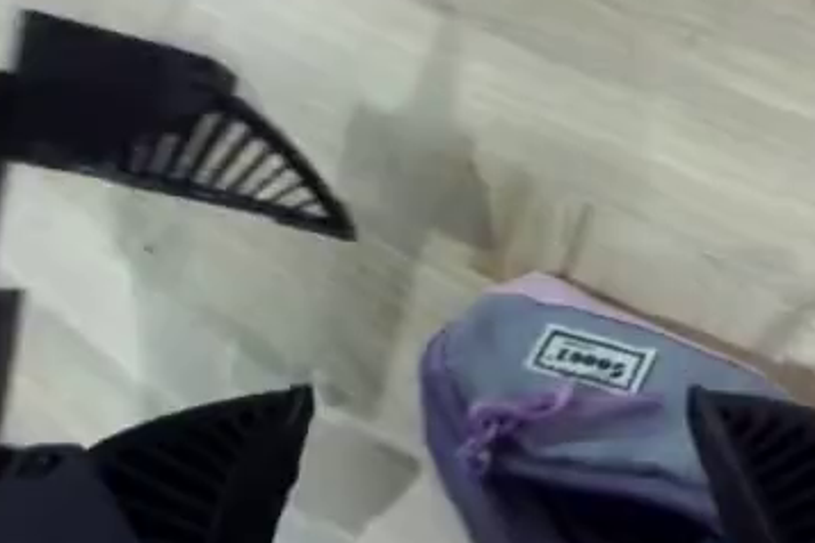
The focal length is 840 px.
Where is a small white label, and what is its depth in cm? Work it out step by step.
Location: (576, 354)
Edge pixels: (535, 344), (646, 373)
Size in the image = √((646 - 535)² + (373 - 344)²) = 115 px
Real size ≈ 3.8 cm
Distance from the camera = focal length × real size / size in the image = 840 × 3.8 / 115 = 27.8 cm
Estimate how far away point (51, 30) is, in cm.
22.0
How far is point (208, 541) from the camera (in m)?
0.130
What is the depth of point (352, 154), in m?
0.384
